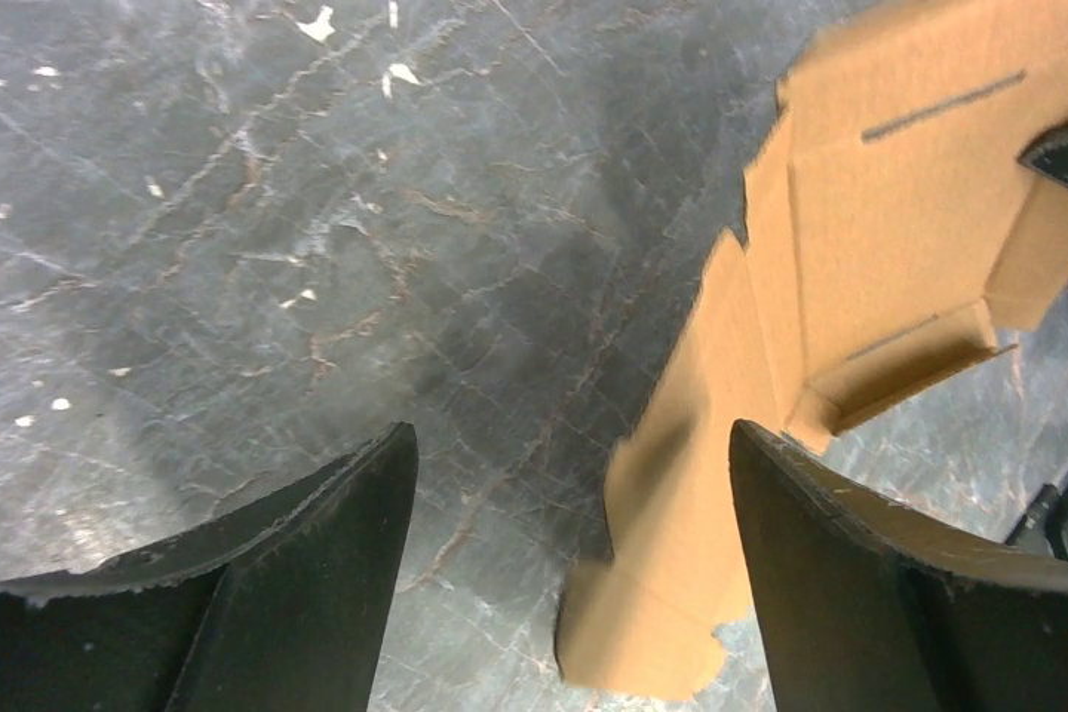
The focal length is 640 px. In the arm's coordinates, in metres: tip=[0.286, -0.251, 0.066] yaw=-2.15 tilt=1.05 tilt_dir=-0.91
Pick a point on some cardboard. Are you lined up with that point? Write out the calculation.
Cardboard: pixel (920, 245)
Spot straight below the gripper: (481, 430)
Offset right in the image ~ 0.123 m
Offset up in the image ~ 0.058 m
Image right, in the arm's axes = (cos(yaw), sin(yaw)) = (cos(-2.15), sin(-2.15)) = (-0.547, -0.837)
Image up, in the arm's axes = (-sin(yaw), cos(yaw)) = (0.837, -0.547)
Move = offset right * image right + offset up * image up = 0.123 * (-0.547, -0.837) + 0.058 * (0.837, -0.547) = (-0.019, -0.135) m
Target = tip + move = (0.286, -0.251) + (-0.019, -0.135) = (0.267, -0.386) m
Length of the move = sqrt((-0.019)**2 + (-0.135)**2) = 0.136 m
Lined up (within 0.02 m)? 0.136 >= 0.02, so no
